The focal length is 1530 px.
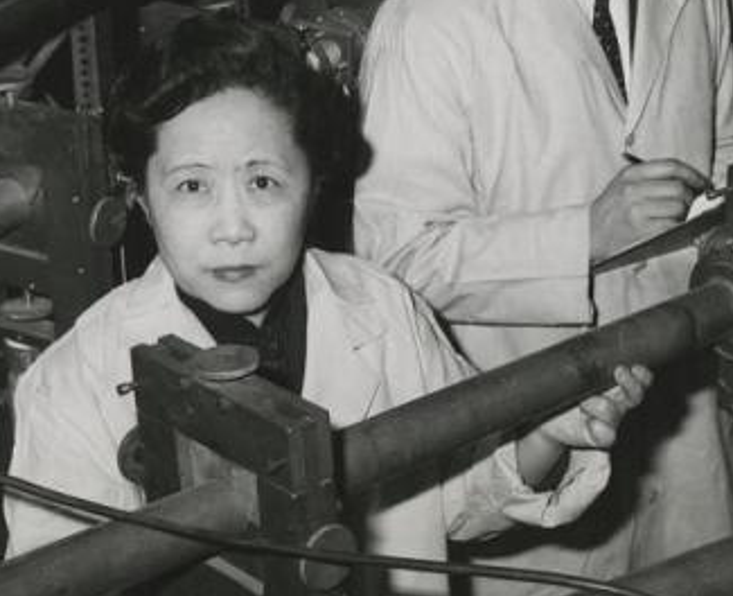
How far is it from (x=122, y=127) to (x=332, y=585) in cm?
72

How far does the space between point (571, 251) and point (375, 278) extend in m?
0.29

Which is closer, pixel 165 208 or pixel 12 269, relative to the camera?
pixel 165 208

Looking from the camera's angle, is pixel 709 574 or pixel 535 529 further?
pixel 535 529

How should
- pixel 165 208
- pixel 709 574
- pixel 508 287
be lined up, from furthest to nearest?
pixel 508 287
pixel 165 208
pixel 709 574

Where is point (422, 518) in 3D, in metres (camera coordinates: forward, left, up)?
(1.82, -0.07, -0.26)

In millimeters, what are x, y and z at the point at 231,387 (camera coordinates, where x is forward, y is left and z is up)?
(1173, 101, -67)

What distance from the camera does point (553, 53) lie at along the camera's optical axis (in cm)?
210

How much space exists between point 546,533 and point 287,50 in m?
0.87

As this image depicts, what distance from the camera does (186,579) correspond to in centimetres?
135

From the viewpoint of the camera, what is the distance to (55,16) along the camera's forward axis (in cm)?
287

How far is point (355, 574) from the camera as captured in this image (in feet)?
5.69

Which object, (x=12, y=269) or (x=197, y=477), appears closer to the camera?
(x=197, y=477)

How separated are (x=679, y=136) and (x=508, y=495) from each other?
70 centimetres

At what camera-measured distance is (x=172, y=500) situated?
1.19m

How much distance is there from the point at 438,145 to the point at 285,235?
0.43 metres

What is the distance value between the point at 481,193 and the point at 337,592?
1.01 m

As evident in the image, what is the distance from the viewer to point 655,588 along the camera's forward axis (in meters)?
1.17

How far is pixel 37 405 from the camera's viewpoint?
1.65 m

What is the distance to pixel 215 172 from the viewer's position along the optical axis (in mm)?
1680

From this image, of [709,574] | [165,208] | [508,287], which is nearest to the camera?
[709,574]

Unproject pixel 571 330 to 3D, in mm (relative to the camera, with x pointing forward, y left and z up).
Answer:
(2232, -301, -49)

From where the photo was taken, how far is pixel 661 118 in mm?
2178
